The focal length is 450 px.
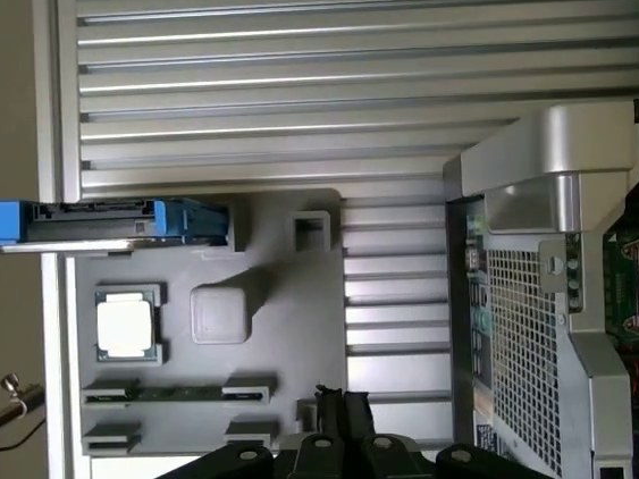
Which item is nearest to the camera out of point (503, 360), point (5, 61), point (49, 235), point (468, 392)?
point (49, 235)

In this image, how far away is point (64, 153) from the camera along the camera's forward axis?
0.36m

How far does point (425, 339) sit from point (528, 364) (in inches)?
4.50

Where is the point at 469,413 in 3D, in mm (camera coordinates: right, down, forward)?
(115, 134, 346)

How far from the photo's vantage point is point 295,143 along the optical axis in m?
0.36

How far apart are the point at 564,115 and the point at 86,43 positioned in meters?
0.36

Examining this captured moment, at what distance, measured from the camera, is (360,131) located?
14.31 inches

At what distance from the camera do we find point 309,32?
1.194ft

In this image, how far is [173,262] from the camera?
1.173 ft

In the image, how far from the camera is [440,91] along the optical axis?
363 mm

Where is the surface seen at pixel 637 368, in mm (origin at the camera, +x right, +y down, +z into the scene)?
(237, 96, 338)

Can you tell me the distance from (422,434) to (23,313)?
1250 mm

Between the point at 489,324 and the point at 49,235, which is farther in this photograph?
the point at 489,324

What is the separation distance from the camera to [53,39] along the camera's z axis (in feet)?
1.21

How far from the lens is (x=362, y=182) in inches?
14.31

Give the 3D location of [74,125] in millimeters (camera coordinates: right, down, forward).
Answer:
(-205, -95, 364)

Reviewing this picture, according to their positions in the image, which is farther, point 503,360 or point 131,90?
point 131,90

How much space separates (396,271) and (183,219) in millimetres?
200

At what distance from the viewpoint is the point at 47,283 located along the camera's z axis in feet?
1.19

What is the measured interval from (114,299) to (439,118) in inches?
11.69

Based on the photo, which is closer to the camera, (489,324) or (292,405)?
(489,324)

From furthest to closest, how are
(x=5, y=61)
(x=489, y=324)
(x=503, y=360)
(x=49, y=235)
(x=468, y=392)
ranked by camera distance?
(x=5, y=61)
(x=468, y=392)
(x=489, y=324)
(x=503, y=360)
(x=49, y=235)

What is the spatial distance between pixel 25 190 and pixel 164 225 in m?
1.27
